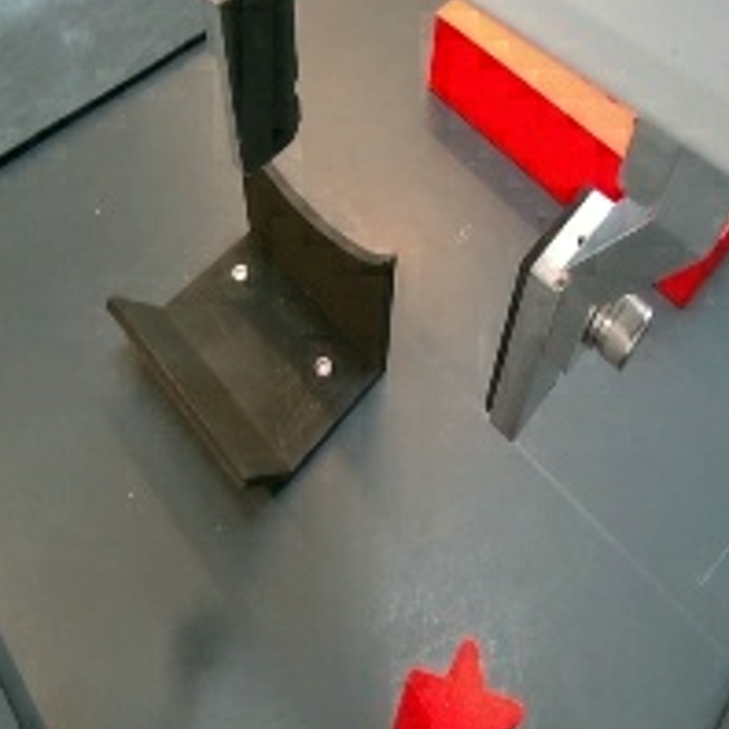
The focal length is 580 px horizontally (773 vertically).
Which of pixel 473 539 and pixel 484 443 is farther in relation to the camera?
pixel 484 443

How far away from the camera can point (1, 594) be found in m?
0.280

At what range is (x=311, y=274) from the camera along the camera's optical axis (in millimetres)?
344

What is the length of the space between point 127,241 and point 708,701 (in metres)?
0.387

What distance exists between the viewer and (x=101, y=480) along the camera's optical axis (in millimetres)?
308

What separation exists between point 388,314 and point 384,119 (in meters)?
0.185

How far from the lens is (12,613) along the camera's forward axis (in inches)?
10.89

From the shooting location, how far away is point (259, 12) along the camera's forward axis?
147 millimetres

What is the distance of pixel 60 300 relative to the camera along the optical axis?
0.360m

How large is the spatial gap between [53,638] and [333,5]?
43.6 cm

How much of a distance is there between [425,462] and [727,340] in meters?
0.206

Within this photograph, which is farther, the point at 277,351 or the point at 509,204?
the point at 509,204

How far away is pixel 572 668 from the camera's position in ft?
0.903

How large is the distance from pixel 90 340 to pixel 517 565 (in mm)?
268

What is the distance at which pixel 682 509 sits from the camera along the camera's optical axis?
0.313m

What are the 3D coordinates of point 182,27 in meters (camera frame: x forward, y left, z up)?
(0.472, 0.152, 0.211)

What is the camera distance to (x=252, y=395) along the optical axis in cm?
32.7

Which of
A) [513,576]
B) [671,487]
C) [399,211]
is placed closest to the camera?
[513,576]

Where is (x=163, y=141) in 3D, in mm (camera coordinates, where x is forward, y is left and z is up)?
(428, 151, 126)

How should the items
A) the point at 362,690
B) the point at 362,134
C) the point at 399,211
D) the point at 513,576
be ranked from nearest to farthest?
the point at 362,690 < the point at 513,576 < the point at 399,211 < the point at 362,134

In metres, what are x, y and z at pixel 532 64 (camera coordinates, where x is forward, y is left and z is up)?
(0.398, -0.116, 0.156)

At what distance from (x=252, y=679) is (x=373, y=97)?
13.25 inches

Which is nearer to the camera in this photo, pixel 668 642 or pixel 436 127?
pixel 668 642
